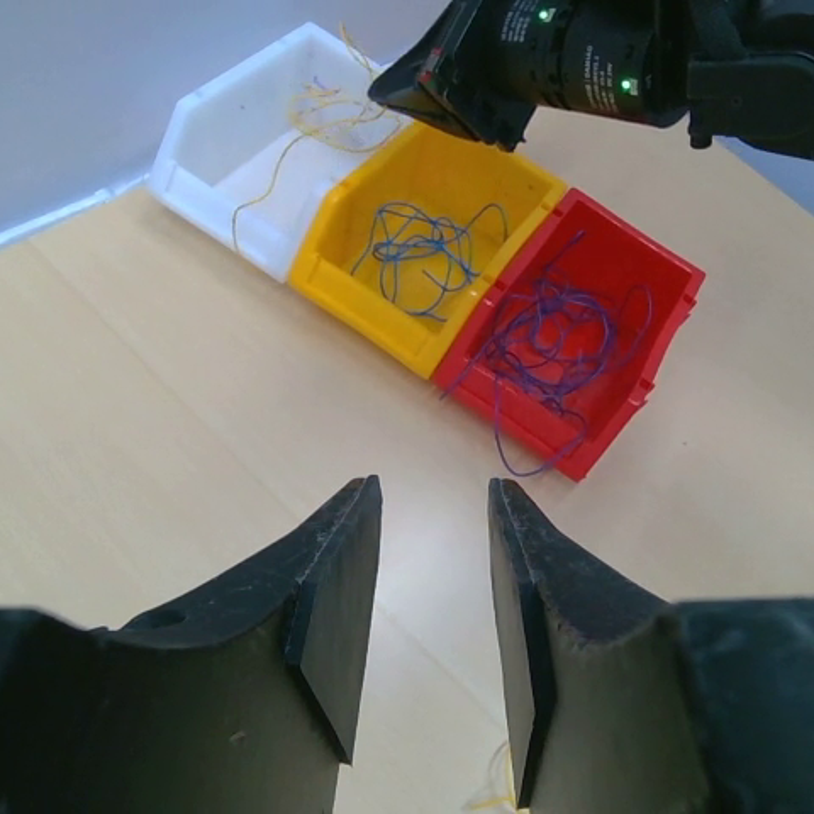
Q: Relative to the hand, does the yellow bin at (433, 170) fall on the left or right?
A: Left.
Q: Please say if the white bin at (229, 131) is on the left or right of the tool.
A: Left.
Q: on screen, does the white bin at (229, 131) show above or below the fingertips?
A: Above.
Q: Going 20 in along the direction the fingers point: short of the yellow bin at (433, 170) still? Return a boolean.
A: False
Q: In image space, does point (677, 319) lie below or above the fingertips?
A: Above.
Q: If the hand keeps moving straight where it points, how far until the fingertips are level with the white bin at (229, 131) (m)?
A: 0.39 m.
